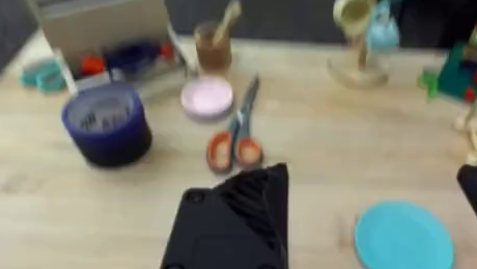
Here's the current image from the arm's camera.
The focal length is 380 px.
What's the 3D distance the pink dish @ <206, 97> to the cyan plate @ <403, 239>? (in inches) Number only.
14.1
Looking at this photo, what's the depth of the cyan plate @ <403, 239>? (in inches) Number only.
17.8
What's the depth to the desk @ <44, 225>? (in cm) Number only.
45.7
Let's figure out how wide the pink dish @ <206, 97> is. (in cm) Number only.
8.2
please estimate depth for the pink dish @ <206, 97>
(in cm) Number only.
59.8
